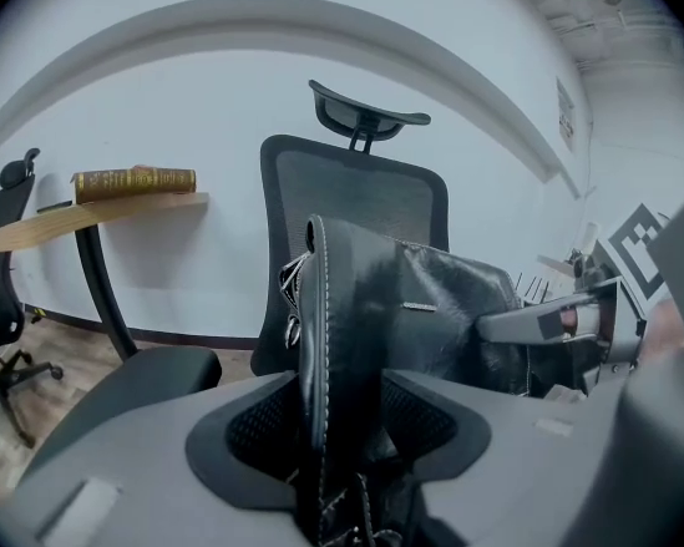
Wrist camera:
Query: From the camera, how far is the spot at pixel (192, 279)? No need to be exact. Use a full sentence.
Result: Relative to the camera, the spot at pixel (192, 279) sits at a depth of 634 millimetres.
Query: Estimate how far from the lens the spot at pixel (373, 190) is. No need to be exact. Use a full sentence.
Result: In camera coordinates, the spot at pixel (373, 190) has a depth of 462 millimetres.
Query: Can you tell me which is farther away, the spot at pixel (249, 332) or the spot at pixel (204, 274)? Use a full sentence.
Result: Comparing the spot at pixel (204, 274) and the spot at pixel (249, 332), the more distant object is the spot at pixel (249, 332).
Query: Between the spot at pixel (239, 256) and the spot at pixel (293, 117), how far is it? No need to be exact. Use a full sentence.
Result: A string stretched from the spot at pixel (293, 117) to the spot at pixel (239, 256) would measure 532 millimetres.
Query: How far is it from the spot at pixel (267, 330) over to the spot at pixel (373, 190)? No need to be exact. Use a full sentence.
Result: The segment joining the spot at pixel (267, 330) and the spot at pixel (373, 190) has a length of 411 millimetres.
